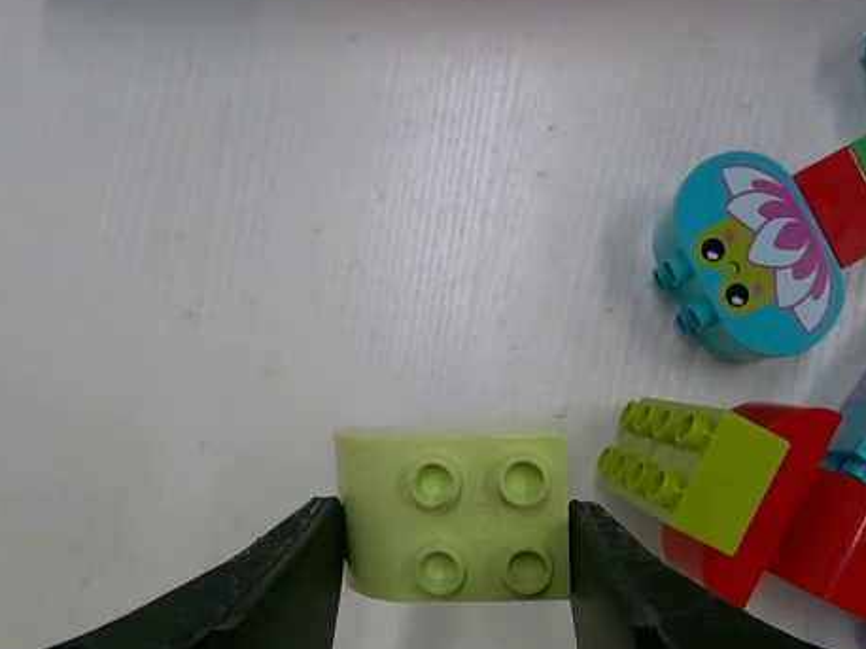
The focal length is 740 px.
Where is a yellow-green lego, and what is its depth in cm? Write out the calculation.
Pixel: (692, 464)
Opposite edges: (660, 519), (715, 409)
Size in the image = √((715 − 660)² + (519 − 409)²) = 123 px
Actual size ≈ 3.1 cm
Distance = focal length × actual size ÷ size in the image = 740 × 3.1 ÷ 123 = 18.7 cm
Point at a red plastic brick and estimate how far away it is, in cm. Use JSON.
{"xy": [836, 188], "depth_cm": 21.6}
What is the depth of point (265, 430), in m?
0.255
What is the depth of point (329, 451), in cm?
25.5
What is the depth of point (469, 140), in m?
0.250
